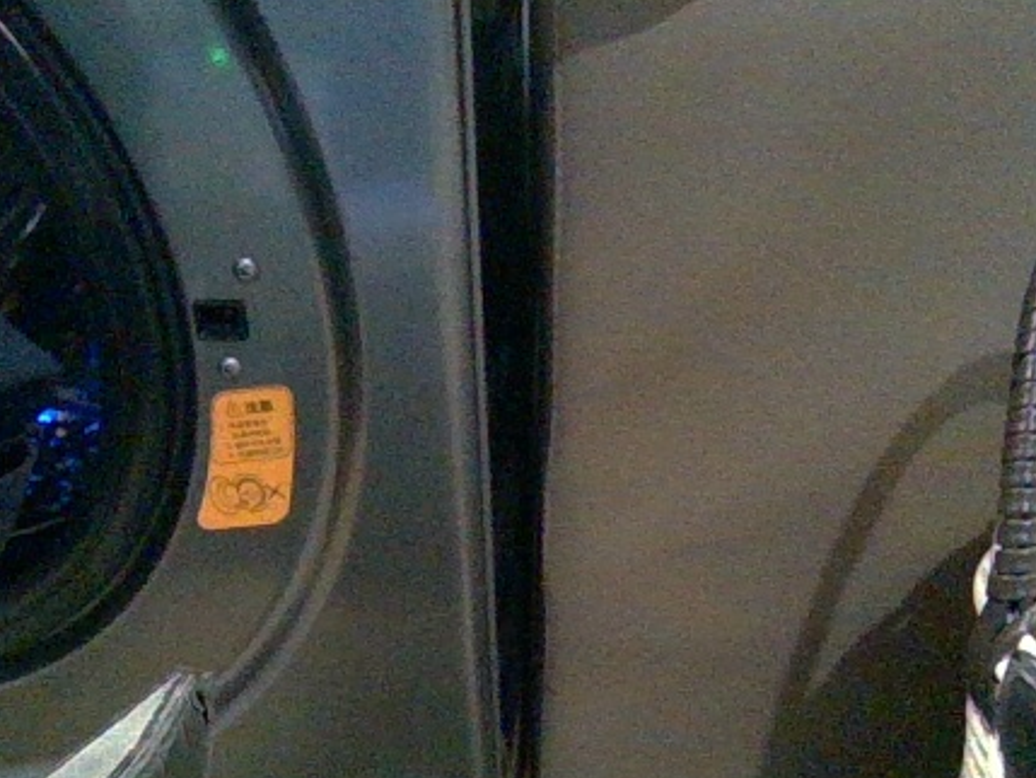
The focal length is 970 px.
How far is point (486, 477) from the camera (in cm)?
34.2
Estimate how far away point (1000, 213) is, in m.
0.283
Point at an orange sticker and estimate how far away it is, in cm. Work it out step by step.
Position in the image: (249, 472)
Edge pixels: (211, 457), (293, 457)
Size in pixels = 293 - 211 = 82 px
Actual size ≈ 3.0 cm
Distance = focal length · actual size / size in pixels = 970 · 3.0 / 82 = 35.5 cm
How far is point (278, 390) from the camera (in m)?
0.322
